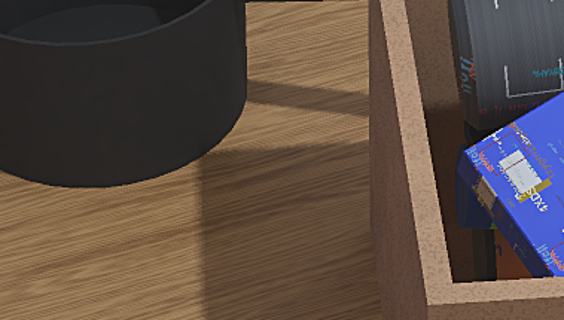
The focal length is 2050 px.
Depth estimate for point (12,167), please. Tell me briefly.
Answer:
129.9 cm from the camera.
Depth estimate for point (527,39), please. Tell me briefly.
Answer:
103.3 cm from the camera.
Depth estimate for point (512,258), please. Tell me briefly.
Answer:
114.1 cm from the camera.
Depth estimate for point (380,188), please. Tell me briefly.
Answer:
115.0 cm from the camera.
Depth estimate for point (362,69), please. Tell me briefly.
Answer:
137.6 cm from the camera.
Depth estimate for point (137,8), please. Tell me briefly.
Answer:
143.0 cm from the camera.
